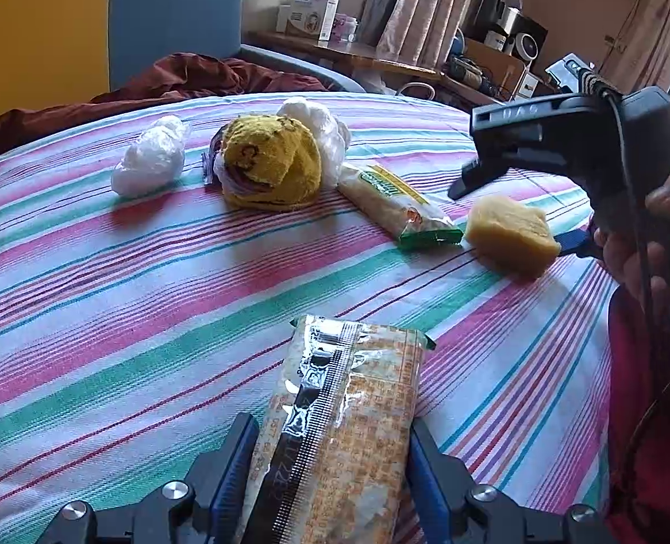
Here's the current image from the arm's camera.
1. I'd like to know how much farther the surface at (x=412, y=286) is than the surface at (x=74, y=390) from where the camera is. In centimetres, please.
9.3cm
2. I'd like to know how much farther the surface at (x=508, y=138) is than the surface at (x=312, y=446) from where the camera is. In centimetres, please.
7.7cm
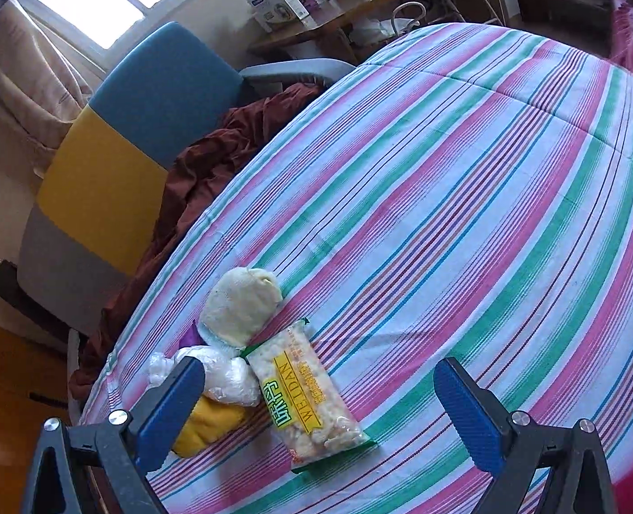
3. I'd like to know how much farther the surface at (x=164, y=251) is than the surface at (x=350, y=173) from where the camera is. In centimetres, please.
13.6cm
